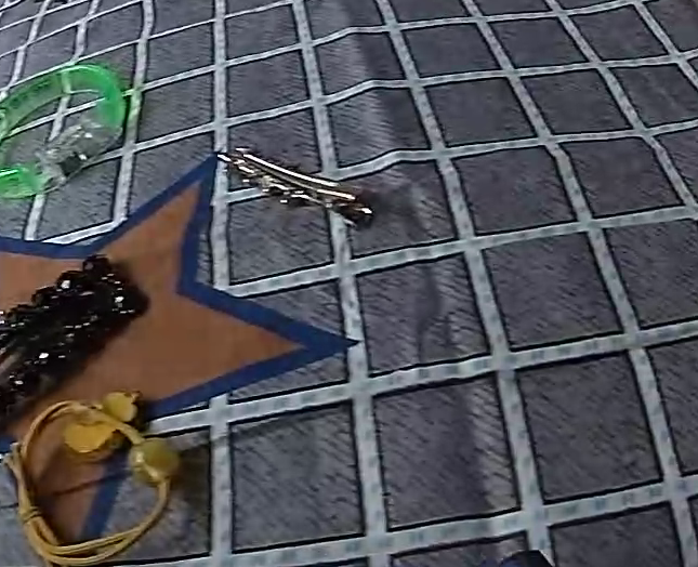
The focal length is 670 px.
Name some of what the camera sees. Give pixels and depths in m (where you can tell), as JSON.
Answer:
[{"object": "yellow hair tie", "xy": [97, 488]}, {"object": "green bangle", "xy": [54, 131]}, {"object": "black beaded clip", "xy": [38, 347], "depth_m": 0.191}, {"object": "silver clip", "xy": [298, 185], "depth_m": 0.215}]

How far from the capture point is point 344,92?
0.254m

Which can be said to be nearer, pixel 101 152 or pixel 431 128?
pixel 431 128

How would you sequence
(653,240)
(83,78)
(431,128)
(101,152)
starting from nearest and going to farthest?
(653,240)
(431,128)
(101,152)
(83,78)

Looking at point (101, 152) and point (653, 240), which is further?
point (101, 152)

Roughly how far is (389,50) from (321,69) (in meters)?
0.029

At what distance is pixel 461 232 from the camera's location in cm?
20.3

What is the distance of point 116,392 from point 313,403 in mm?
58

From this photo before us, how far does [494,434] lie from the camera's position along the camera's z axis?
0.164 m

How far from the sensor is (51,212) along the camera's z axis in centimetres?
24.2

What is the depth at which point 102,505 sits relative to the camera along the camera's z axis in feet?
0.542

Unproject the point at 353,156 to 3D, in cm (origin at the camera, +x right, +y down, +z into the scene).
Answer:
(0.2, -4.4, 23.1)

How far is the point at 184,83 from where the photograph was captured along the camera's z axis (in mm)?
277

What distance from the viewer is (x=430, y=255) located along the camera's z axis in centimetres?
20.0

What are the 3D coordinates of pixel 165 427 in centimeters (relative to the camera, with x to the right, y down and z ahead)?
(-5.1, 4.0, 17.7)

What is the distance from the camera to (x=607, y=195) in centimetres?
20.5

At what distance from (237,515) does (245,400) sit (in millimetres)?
33

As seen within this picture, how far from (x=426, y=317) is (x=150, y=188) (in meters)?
0.117
